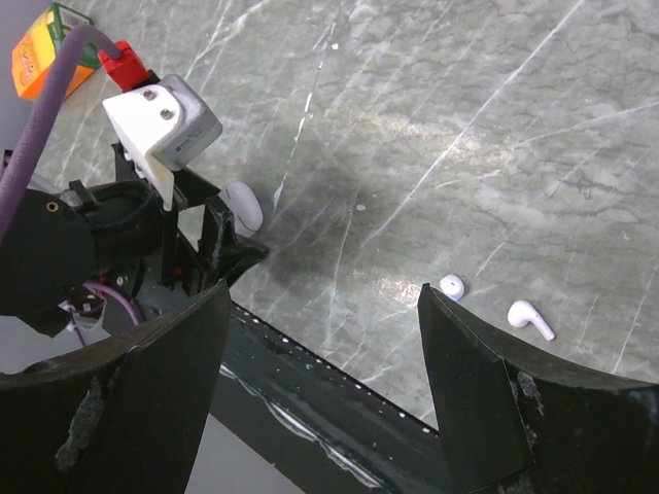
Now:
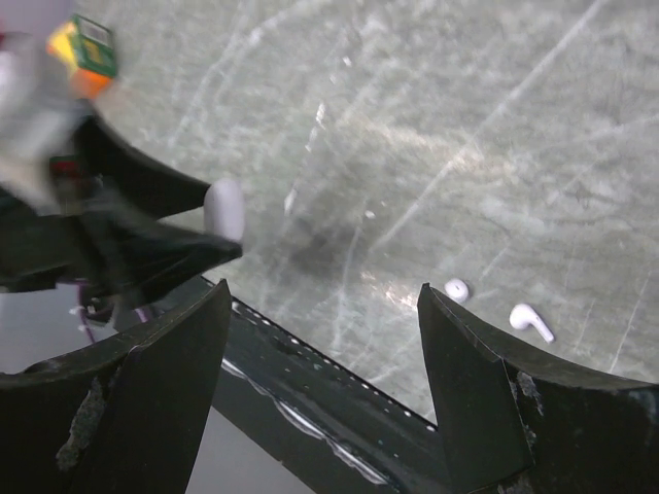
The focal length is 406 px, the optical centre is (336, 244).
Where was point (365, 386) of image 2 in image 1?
[358, 387]
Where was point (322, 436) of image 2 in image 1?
[315, 439]
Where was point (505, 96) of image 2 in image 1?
[501, 80]
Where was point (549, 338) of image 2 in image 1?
[549, 336]
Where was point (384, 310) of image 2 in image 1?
[377, 307]
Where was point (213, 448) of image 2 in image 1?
[205, 450]
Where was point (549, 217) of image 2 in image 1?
[549, 209]
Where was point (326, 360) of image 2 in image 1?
[318, 360]
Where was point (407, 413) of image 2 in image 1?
[401, 414]
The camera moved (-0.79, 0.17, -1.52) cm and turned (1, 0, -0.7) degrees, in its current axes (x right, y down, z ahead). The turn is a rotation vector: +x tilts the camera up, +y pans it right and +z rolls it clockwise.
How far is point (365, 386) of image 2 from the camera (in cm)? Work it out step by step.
Match in image 1: (358, 387)
Lens distortion: small
Corrected for the turn = (358, 387) rotated by (-1, 0, 0.7) degrees = (356, 395)
Disparity in x = 356 − 365 = -9 px, too small to triangulate
Estimated depth ≈ 34.6 cm
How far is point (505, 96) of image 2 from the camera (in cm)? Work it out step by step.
Match in image 1: (501, 80)
Lens distortion: small
Corrected for the turn = (501, 80) rotated by (-1, 0, 0.7) degrees = (502, 90)
Disparity in y = 90 − 96 = -6 px, too small to triangulate
Estimated depth ≈ 29.8 cm
